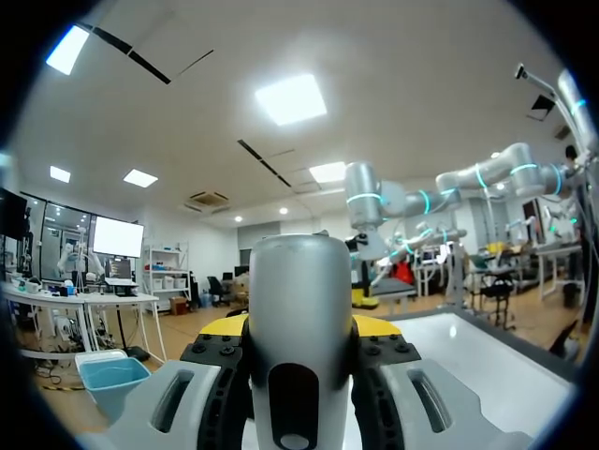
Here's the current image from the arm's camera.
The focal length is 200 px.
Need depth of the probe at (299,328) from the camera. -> 0.07 m
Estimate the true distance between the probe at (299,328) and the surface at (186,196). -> 4.50 m
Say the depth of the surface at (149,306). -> 3.27 m
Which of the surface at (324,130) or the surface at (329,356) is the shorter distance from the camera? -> The surface at (329,356)
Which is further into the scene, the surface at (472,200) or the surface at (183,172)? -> The surface at (472,200)
